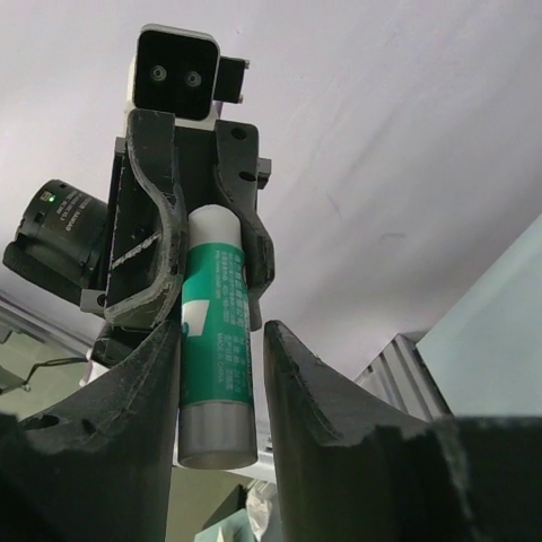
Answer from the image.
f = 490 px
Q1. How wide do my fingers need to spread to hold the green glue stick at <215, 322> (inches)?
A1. 0.7

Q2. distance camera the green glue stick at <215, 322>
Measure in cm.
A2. 12.5

